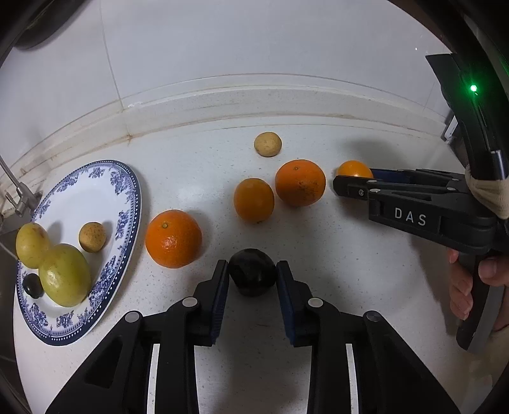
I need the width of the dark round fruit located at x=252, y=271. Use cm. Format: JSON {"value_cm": 2.6}
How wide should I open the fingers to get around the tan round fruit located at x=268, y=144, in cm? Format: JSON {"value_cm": 2.9}
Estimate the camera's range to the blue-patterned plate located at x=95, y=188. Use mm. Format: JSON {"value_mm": 169}
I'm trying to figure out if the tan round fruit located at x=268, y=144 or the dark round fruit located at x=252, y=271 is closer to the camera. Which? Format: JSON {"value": "dark round fruit"}
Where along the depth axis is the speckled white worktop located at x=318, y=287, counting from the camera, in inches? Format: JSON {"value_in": 4.9}
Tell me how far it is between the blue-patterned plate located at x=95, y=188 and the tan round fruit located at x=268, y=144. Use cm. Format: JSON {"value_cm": 19.8}
